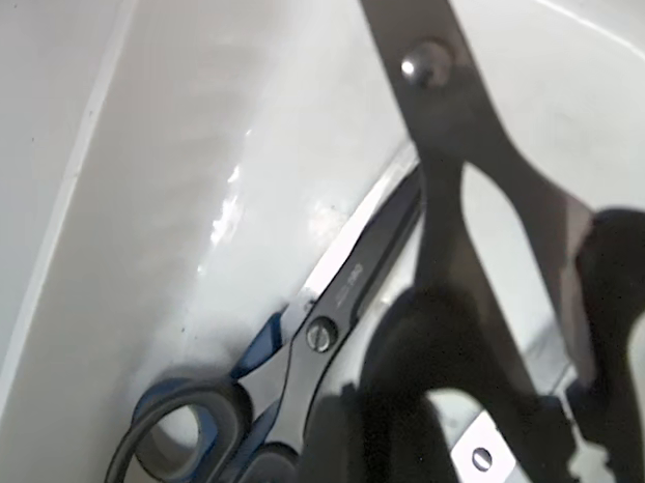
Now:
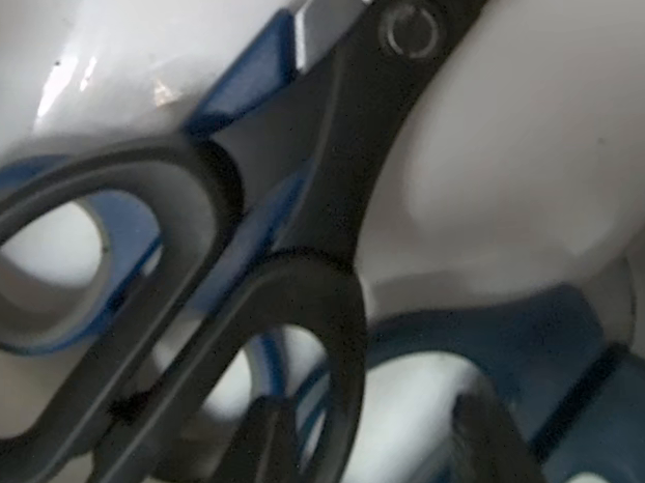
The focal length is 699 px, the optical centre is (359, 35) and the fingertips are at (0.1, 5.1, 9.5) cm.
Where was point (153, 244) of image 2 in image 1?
[216, 434]
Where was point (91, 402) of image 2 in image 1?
out of view
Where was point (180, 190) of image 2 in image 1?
[225, 409]
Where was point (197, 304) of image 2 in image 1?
[229, 462]
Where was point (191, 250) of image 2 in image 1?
[224, 433]
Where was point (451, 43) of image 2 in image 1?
[342, 336]
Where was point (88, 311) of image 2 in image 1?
[192, 463]
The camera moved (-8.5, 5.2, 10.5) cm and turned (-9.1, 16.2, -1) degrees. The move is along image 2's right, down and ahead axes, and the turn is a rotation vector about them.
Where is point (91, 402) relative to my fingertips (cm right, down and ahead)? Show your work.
Same point in image 1: out of view, so can't triangulate
Depth by eye ≈ 10.9 cm
Right of the camera ≈ -4.2 cm
Down from the camera ≈ 5.4 cm
From the fingertips = (right, down, depth) - fingertips = (-4.2, 5.4, 10.9) - (0.1, 5.1, 9.5) = (-4.3, 0.3, 1.4) cm
Between the fingers? maybe
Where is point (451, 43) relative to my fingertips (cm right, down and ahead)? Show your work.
Same point in image 1: (342, 336)
Lens distortion: small
Corrected for the turn = (342, 336) rotated by (9.1, -16.2, 1) degrees = (139, 220)
Parallax in x = 139 - 451 = -312 px
Pixels from centre = 139 - 359 = -220 px
Depth = (focal length × move right - pixels from centre × move ahead) / parallax = (699 × (-8.5) - (-220) × 10.5) / (-312) = (-5941.5 - (-2310)) / (-312) = -3631.5 / (-312) = 11.6 cm
Right of the camera = (x - centre x) × depth / focal length = (451 - 359) × 11.6 / 699 = 1.5 cm
Down from the camera = (y - centre y) × depth / focal length = (43 - 35) × 11.6 / 699 = 0.1 cm
From the fingertips = (right, down, depth) - fingertips = (1.5, 0.1, 11.6) - (0.1, 5.1, 9.5) = (1.4, -5.0, 2.1) cm
Between the fingers? no
